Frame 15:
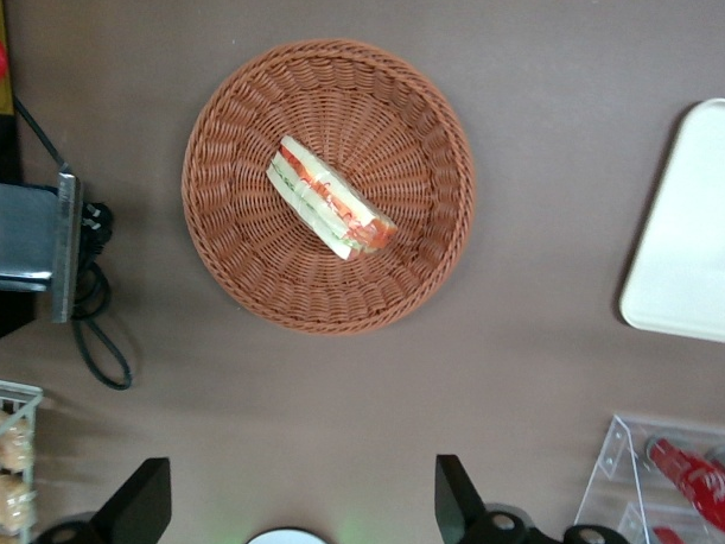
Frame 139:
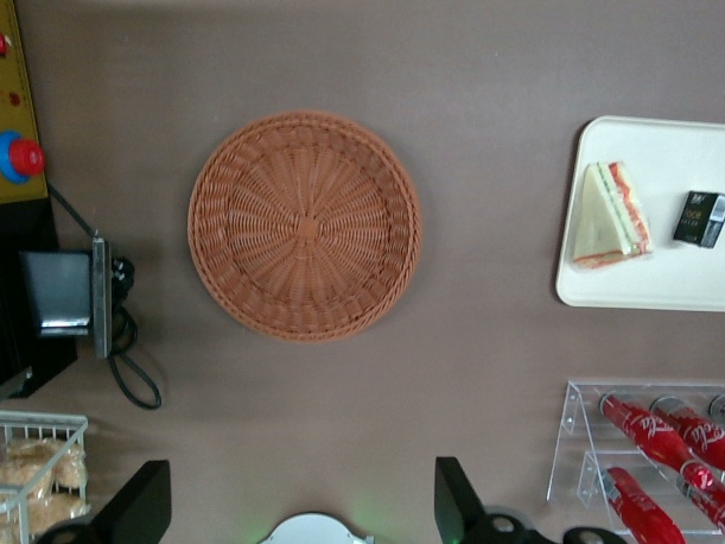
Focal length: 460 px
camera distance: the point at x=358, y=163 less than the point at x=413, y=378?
Yep.
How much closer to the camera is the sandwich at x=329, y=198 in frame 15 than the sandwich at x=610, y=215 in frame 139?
163 mm.
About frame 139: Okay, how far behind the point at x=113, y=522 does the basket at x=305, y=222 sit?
Roughly 511 mm.
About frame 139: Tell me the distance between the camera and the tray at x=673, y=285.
Roughly 679 mm.
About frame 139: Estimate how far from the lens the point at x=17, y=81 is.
Roughly 546 mm.
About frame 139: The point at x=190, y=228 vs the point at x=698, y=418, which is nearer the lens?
The point at x=190, y=228.
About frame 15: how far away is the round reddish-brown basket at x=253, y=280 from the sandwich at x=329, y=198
Roughly 146 mm.
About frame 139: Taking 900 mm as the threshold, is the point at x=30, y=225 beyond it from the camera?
Nope.
